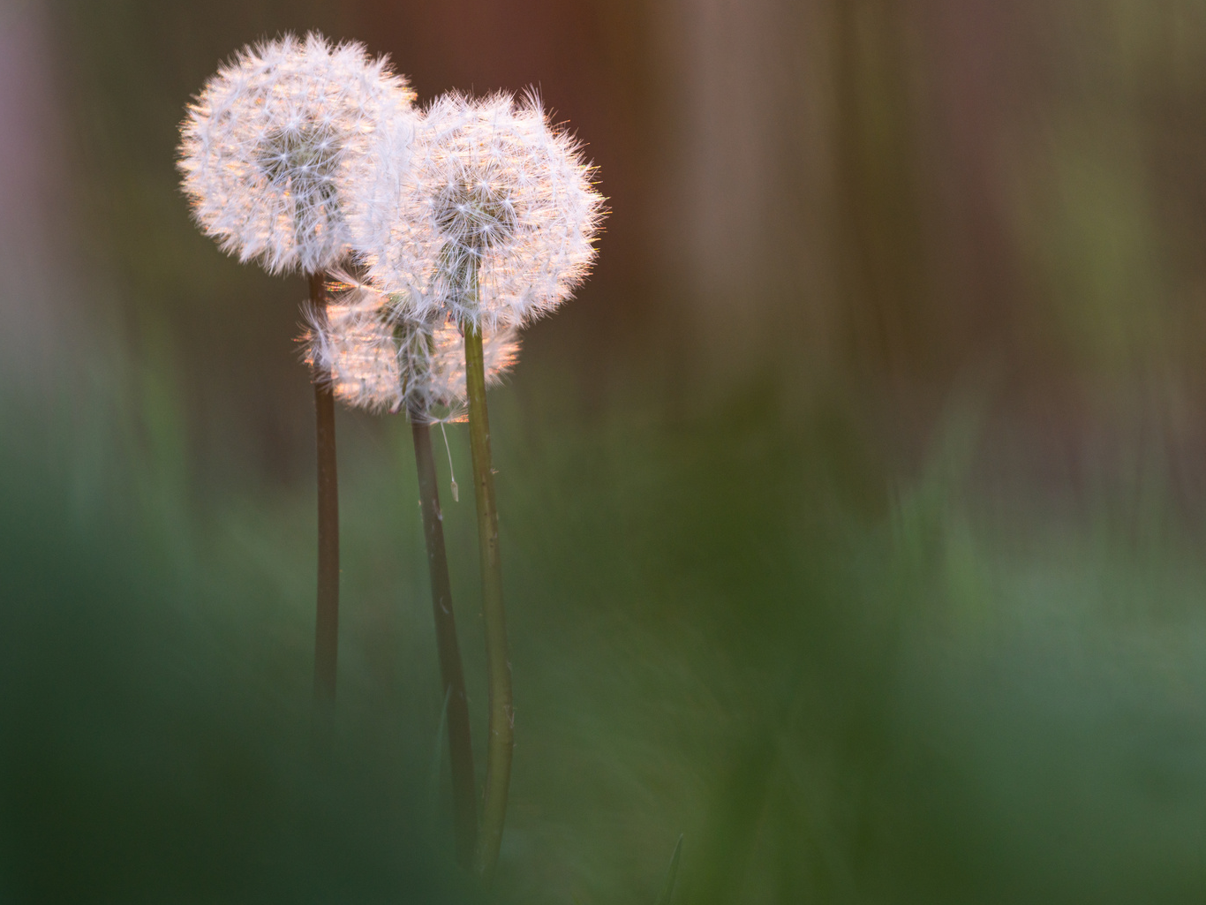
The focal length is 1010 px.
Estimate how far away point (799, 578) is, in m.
0.14
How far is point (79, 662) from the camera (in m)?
0.08
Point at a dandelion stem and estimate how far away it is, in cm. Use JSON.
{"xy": [490, 608], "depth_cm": 16.9}
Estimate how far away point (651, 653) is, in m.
0.14
